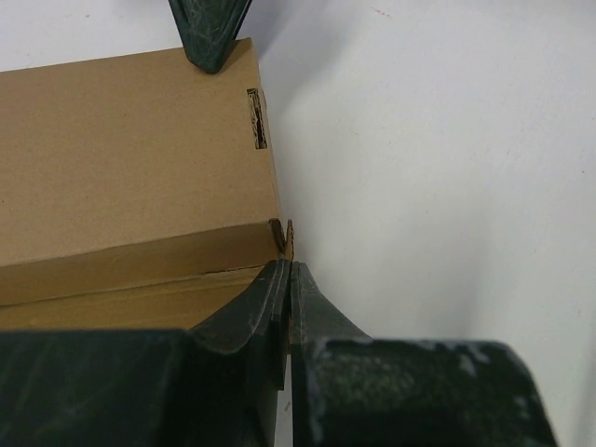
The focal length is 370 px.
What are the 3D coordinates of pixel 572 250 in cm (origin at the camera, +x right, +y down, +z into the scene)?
(13.7, 1.2, 18.3)

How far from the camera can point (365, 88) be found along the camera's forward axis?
0.218 m

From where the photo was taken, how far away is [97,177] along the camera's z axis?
143mm

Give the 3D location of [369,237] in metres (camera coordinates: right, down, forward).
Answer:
(0.034, 0.006, 0.187)

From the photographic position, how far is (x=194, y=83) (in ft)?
0.515

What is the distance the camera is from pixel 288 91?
218 millimetres

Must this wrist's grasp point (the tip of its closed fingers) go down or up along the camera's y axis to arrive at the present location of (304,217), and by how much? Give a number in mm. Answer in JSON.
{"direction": "up", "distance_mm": 21}

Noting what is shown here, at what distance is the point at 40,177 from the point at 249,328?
11.9 centimetres

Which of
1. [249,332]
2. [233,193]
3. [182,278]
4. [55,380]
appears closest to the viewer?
[55,380]

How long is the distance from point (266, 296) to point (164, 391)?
0.070 meters

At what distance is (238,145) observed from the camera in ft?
0.478

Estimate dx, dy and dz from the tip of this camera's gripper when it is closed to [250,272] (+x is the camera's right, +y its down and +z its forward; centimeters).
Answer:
(-1.9, 0.4, 1.6)

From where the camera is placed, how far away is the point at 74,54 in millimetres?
230

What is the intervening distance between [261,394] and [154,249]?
9.0cm

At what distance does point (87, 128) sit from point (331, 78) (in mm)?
137

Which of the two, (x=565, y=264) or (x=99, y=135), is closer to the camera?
(x=99, y=135)

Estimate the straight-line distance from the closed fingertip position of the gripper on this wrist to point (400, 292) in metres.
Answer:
0.062

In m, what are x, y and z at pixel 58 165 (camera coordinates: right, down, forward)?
(-0.098, -0.025, 0.145)

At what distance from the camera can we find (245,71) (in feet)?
0.523

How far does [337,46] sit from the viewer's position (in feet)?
0.751

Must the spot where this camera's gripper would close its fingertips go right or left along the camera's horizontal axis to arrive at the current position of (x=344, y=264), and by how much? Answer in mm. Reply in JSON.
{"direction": "right", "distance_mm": 26}

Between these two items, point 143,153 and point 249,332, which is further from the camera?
point 143,153

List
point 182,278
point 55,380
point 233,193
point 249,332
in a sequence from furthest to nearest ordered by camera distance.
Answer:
1. point 182,278
2. point 233,193
3. point 249,332
4. point 55,380

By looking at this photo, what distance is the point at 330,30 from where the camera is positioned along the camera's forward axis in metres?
0.233

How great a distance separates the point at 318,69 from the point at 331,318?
0.181 metres

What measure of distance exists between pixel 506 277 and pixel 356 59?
0.501ft

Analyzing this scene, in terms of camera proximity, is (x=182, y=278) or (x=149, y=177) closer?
(x=149, y=177)
